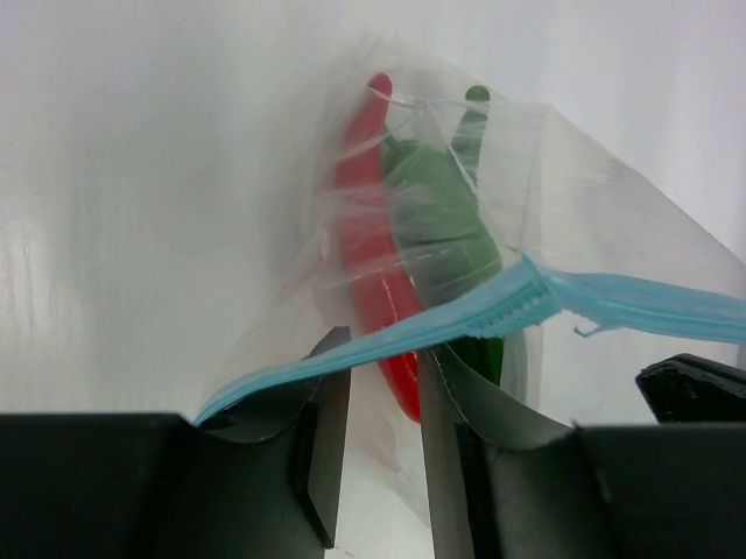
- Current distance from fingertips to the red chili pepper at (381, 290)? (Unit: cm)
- Distance is 5.3 centimeters.
